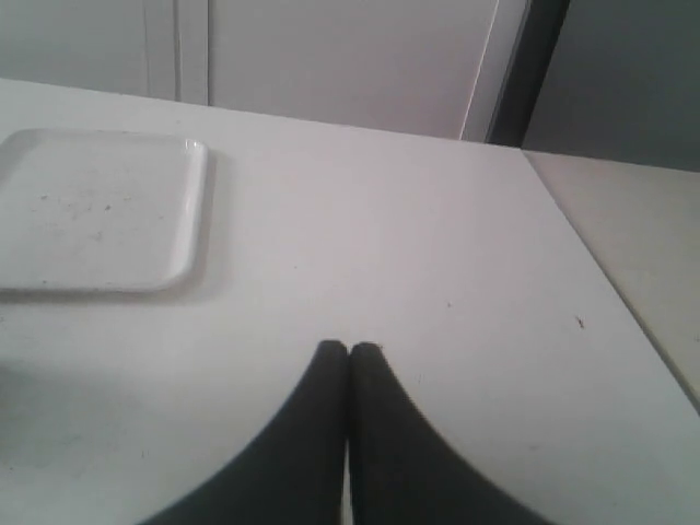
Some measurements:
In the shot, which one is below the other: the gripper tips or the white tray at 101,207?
The gripper tips appear below the white tray at 101,207 in the shot.
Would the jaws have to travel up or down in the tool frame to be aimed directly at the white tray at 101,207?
Move the gripper down.
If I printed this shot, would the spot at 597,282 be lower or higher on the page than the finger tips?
In the shot, the spot at 597,282 appears higher than the finger tips.
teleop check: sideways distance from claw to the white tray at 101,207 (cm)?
21.5 cm left, roughly.
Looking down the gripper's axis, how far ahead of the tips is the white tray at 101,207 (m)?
The white tray at 101,207: 0.364 m.
